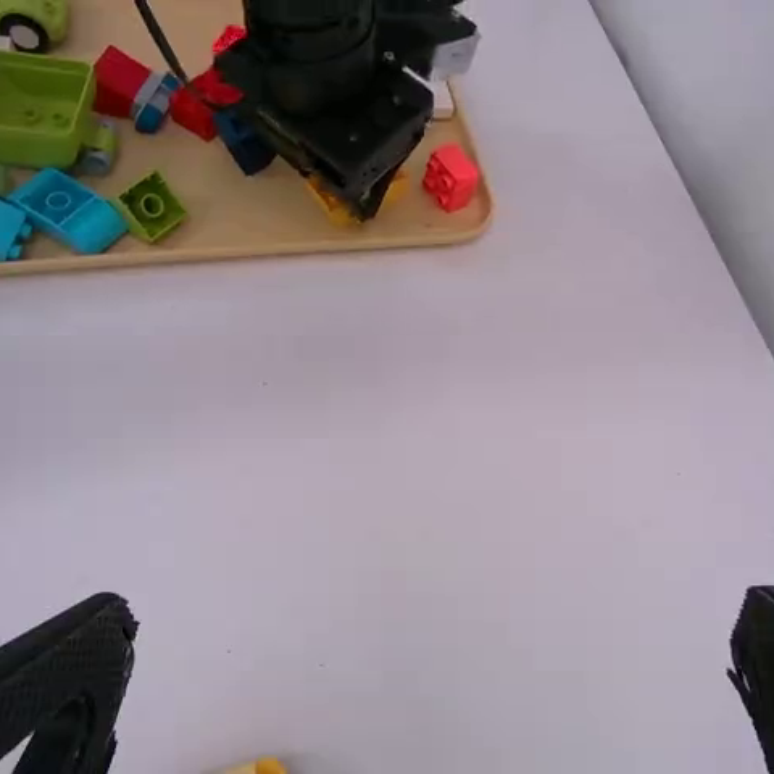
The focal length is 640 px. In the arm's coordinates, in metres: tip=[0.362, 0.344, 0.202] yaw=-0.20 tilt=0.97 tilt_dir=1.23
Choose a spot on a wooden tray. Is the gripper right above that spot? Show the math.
Wooden tray: pixel (241, 241)
Spot straight below the gripper: (343, 707)
Offset right in the picture ≈ -0.084 m
Offset up in the picture ≈ 0.269 m
Picture right, in the arm's axes = (cos(yaw), sin(yaw)) = (cos(-0.20), sin(-0.20)) = (0.980, -0.199)
Picture up, in the arm's axes = (-sin(yaw), cos(yaw)) = (0.199, 0.980)
Move = offset right * picture right + offset up * picture up = -0.084 * (0.980, -0.199) + 0.269 * (0.199, 0.980) = (-0.029, 0.280) m
Target = tip + move = (0.362, 0.344) + (-0.029, 0.280) = (0.333, 0.624) m
Length of the move = sqrt((-0.029)^2 + 0.280^2) = 0.281 m
Lined up (within 0.02 m)? 0.281 >= 0.02, so no
